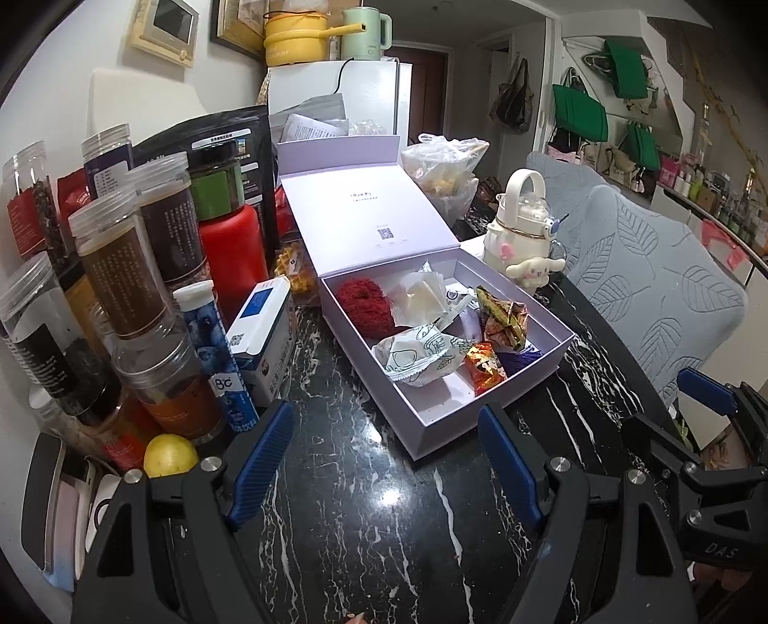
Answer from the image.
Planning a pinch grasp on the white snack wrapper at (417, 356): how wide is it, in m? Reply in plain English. In reality, the white snack wrapper at (417, 356) is 0.050 m wide.
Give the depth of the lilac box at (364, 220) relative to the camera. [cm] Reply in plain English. In camera coordinates, the lilac box at (364, 220) has a depth of 40.0 cm.
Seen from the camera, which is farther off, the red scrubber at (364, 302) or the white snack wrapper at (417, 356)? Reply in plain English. Checking the red scrubber at (364, 302) against the white snack wrapper at (417, 356), the farther from the camera turns out to be the red scrubber.
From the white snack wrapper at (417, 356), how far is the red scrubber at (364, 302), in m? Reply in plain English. The real-world distance between the white snack wrapper at (417, 356) and the red scrubber at (364, 302) is approximately 0.102 m.
